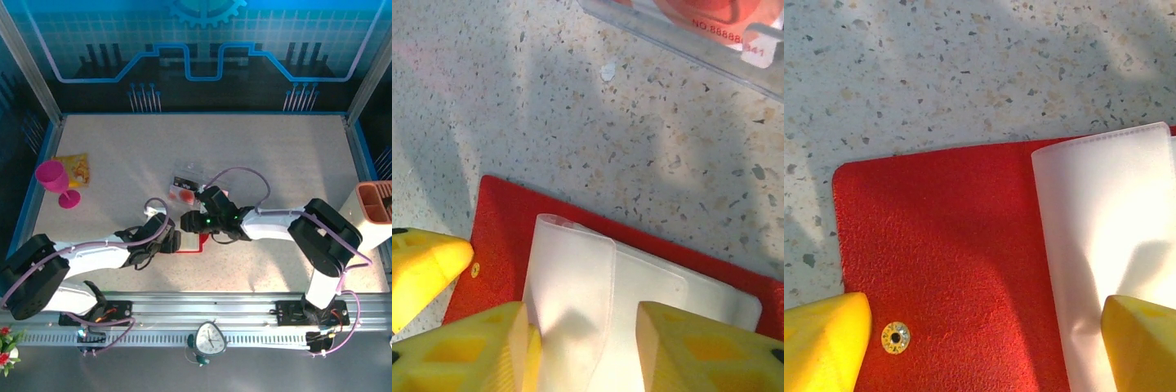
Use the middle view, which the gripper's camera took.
Q1. The gripper needs to line up with the open card holder at (498, 216); what side-to-side move does that take?
A1. Left: 4.4 cm

Q2. How far in the gripper's pointing direction does the open card holder at (498, 216) lie beyond the fingertips?
A2. Approx. 8.2 cm

